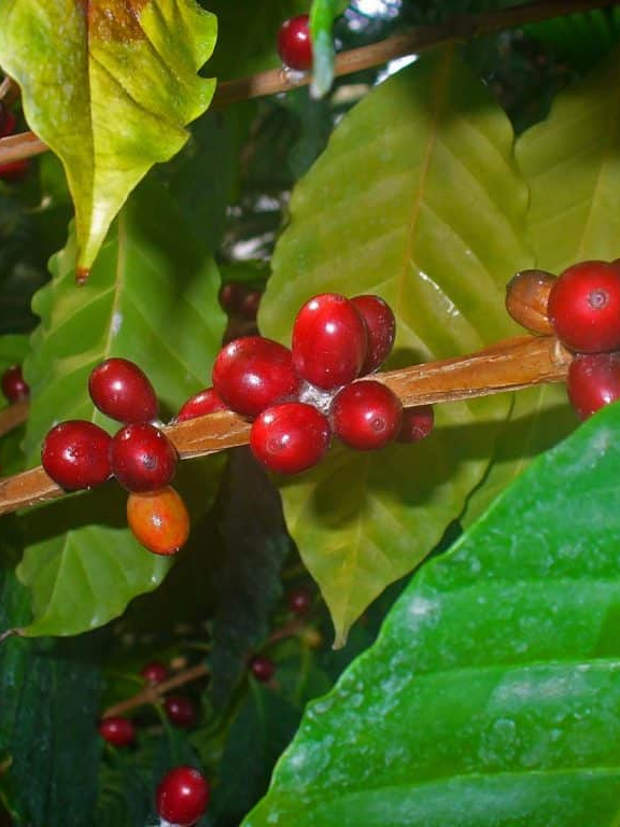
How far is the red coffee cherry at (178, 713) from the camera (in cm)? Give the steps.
Edges: (180, 694), (180, 728)
Actual size ≈ 2.0 cm
Size in pixels = 728 − 694 = 34 px
Focal length ≈ 840 px
Depth = focal length × actual size ÷ size in pixels = 840 × 2.0 ÷ 34 = 49.4 cm
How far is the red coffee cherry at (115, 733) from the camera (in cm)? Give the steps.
Edges: (99, 731), (135, 731)
Actual size ≈ 2.2 cm
Size in pixels = 135 − 99 = 36 px
Depth = focal length × actual size ÷ size in pixels = 840 × 2.2 ÷ 36 = 51.3 cm
